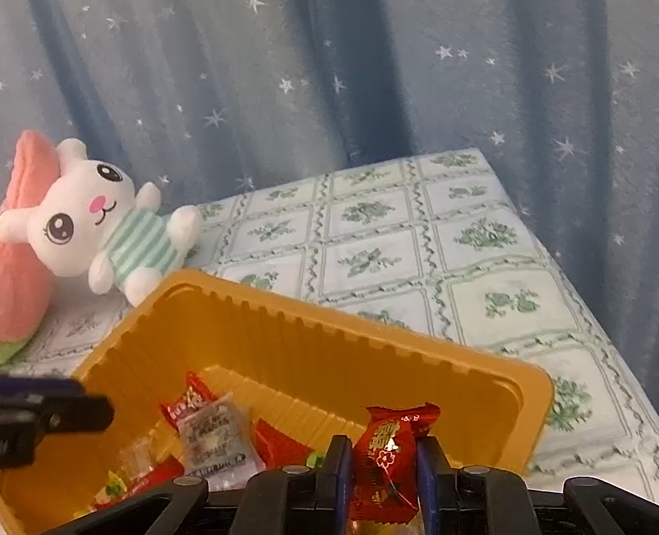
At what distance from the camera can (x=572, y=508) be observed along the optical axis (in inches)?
2.88

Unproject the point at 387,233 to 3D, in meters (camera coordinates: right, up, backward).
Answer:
(0.051, 0.031, -0.446)

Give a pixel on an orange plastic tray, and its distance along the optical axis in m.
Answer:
[318,316], 0.269 m

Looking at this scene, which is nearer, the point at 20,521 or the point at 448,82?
the point at 20,521

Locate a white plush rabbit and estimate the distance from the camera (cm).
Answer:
(99,229), 42.0 cm

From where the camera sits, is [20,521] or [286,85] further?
[286,85]

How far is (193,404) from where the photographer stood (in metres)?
0.306

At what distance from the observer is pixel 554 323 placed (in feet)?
0.986

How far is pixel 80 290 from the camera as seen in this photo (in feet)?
1.738

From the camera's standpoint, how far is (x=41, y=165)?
1.396ft

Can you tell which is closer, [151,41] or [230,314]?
[230,314]

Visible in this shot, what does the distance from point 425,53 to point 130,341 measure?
451 mm

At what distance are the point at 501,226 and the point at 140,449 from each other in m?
0.328

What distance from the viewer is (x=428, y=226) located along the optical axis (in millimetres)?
435

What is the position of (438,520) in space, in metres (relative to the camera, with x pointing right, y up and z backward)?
(0.020, -0.049, -0.086)

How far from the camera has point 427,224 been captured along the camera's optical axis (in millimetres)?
438

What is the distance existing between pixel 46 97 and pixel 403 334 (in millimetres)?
788

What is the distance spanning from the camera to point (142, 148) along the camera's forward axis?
705 mm

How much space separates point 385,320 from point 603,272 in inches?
18.46

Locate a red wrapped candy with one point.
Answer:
(392, 447)
